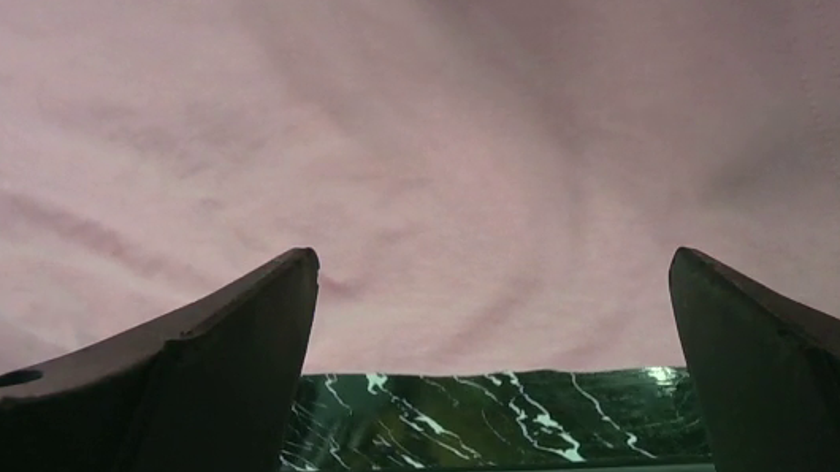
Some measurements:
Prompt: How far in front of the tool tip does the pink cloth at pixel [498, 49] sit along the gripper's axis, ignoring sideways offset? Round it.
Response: Estimated 0.04 m.

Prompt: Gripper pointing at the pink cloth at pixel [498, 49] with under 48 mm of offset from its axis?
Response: yes

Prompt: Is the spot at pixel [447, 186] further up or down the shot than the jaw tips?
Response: In the shot, the spot at pixel [447, 186] appears further up.

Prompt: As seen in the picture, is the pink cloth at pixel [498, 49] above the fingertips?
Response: Yes.

